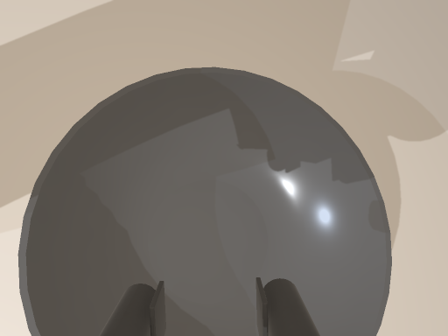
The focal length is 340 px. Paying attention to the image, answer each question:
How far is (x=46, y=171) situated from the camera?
151mm

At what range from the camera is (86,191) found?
0.175 meters

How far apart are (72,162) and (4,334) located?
100mm

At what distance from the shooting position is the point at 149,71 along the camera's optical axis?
0.720 feet

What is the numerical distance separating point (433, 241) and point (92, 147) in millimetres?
226

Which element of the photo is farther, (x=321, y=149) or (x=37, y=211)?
(x=321, y=149)

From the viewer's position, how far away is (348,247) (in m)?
0.191

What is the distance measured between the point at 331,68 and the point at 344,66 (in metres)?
0.011

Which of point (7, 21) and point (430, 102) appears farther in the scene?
point (430, 102)

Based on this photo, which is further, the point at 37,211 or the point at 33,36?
the point at 33,36

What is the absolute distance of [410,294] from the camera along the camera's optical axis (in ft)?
0.737

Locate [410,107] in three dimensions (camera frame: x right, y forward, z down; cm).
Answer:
(13.6, 25.1, -4.4)

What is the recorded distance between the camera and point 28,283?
0.142m

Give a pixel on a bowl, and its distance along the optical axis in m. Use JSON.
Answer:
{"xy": [204, 211], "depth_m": 0.206}

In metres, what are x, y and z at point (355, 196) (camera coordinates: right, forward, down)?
(0.072, 0.189, 0.016)

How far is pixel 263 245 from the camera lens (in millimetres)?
208

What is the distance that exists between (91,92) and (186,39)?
0.071 m

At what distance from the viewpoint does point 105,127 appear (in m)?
0.170
